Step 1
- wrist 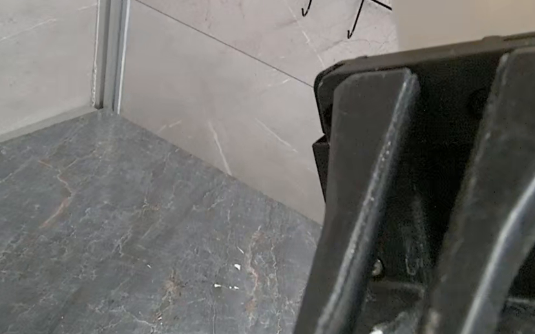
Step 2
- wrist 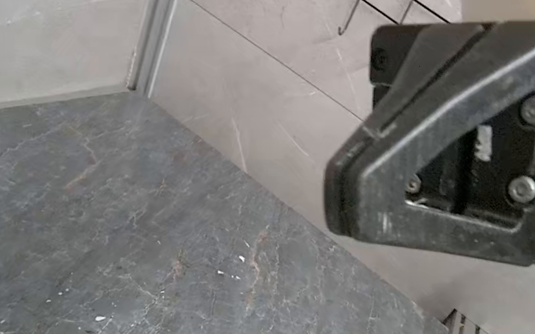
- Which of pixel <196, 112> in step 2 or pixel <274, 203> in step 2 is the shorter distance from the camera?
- Pixel <274, 203> in step 2.
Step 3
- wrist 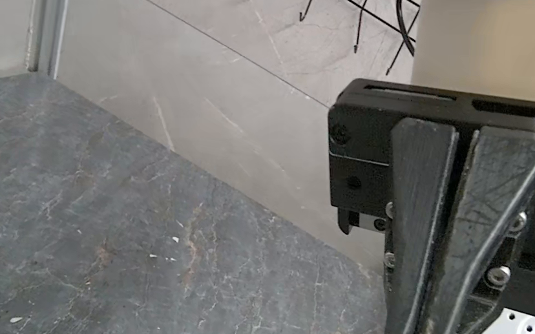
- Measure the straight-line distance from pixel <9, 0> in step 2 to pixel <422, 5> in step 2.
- 565 millimeters.
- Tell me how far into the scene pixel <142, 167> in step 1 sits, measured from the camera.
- 728 millimeters.
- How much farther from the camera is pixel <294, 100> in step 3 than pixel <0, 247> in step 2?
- 252 millimeters.
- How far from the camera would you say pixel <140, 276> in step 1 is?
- 539 millimeters.
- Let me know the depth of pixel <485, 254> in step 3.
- 103 millimeters.
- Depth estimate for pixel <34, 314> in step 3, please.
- 432 millimeters.
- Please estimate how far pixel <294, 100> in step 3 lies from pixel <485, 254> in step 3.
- 646 millimeters.
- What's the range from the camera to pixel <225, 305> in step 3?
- 529 millimeters.
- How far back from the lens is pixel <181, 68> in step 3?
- 796 millimeters.
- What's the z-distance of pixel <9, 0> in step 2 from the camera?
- 646 millimeters.
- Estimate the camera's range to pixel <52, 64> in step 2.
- 748 millimeters.
